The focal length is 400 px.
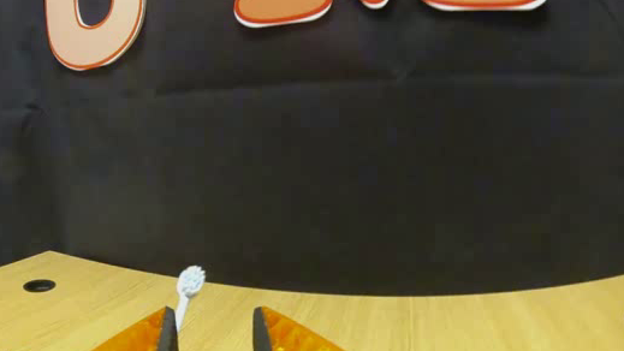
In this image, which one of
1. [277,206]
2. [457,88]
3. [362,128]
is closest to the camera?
[457,88]

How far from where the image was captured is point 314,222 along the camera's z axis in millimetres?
455

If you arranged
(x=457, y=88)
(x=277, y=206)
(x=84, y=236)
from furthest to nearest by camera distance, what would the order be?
(x=84, y=236)
(x=277, y=206)
(x=457, y=88)

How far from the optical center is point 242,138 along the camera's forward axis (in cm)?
45.4

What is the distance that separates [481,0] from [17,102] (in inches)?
30.41

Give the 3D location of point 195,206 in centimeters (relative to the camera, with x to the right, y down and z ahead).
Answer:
(-15.5, 4.8, 50.0)

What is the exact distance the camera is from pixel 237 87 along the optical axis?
43.8cm

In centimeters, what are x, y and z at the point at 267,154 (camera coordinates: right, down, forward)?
(-5.2, -2.8, 44.9)

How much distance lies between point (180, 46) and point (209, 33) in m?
0.047

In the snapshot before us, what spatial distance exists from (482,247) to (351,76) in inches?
10.22

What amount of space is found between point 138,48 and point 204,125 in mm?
163

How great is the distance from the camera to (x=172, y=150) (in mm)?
489

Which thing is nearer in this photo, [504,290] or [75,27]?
[504,290]

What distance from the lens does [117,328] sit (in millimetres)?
376

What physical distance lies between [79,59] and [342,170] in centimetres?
45.1

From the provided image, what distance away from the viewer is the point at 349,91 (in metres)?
0.401

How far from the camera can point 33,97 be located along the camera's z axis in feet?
1.839

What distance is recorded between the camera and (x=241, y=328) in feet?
1.311

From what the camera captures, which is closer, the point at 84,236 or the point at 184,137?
the point at 184,137

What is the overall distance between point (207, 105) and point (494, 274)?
1.391 ft

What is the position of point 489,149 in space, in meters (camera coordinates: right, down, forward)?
(0.189, -0.026, 0.373)

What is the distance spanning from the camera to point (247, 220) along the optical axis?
1.580 feet

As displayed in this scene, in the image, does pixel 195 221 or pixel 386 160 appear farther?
pixel 195 221
